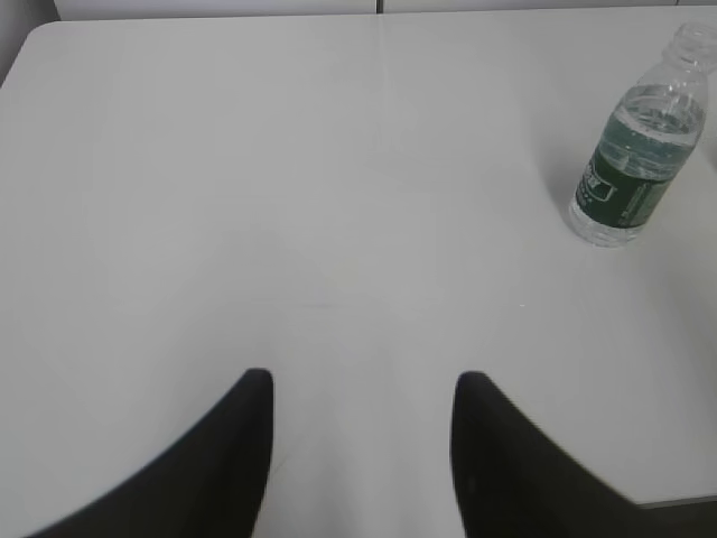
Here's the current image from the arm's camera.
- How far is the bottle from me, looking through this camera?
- 0.378 meters
